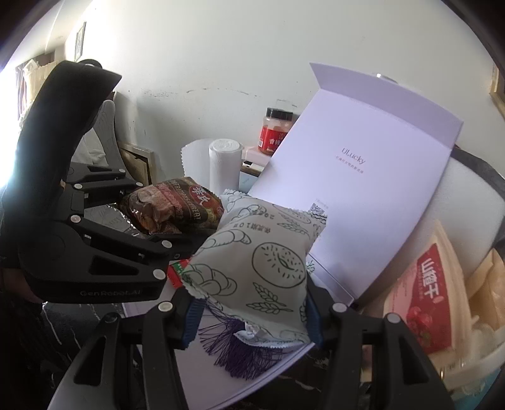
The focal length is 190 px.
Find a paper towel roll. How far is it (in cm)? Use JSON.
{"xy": [225, 153], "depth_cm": 27.7}
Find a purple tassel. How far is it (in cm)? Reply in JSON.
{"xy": [242, 360], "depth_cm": 17.7}
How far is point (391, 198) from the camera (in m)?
0.181
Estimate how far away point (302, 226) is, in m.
0.110
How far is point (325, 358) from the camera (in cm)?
18.6
